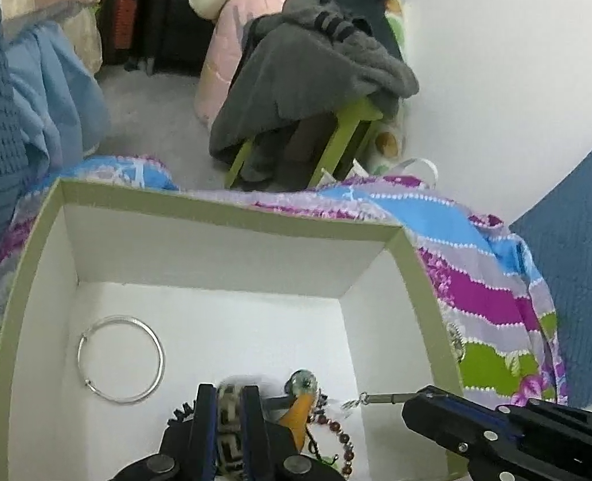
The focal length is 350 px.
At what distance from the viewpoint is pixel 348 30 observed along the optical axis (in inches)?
27.33

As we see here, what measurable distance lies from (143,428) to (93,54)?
735 millimetres

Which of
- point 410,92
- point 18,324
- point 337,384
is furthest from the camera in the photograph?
point 410,92

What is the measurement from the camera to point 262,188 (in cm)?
109.0

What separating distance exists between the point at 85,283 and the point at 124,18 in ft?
4.823

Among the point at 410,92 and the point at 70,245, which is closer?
the point at 70,245

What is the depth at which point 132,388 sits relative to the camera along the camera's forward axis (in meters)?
0.211

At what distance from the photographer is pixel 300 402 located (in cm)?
23.2

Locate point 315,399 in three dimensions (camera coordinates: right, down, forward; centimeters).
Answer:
(1.9, 12.3, 25.7)

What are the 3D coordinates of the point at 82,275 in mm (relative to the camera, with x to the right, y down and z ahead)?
(-165, 23, 240)

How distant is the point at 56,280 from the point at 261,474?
0.615ft

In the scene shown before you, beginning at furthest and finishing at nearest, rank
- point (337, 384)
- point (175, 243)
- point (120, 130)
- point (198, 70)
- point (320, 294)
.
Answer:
point (198, 70) > point (120, 130) > point (320, 294) > point (337, 384) > point (175, 243)

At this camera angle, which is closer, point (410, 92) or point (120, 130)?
point (410, 92)

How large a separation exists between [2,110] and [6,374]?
21.0cm

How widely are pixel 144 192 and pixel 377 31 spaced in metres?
0.968

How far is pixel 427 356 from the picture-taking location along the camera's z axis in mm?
222

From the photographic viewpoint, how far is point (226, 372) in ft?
0.816

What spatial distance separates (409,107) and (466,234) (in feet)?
1.964

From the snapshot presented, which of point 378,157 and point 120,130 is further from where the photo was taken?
point 120,130

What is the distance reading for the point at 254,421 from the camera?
0.289 feet

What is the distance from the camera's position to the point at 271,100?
2.580 feet

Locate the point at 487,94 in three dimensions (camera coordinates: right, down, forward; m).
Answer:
(0.468, -0.361, 0.708)

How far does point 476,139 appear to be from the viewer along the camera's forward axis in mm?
752
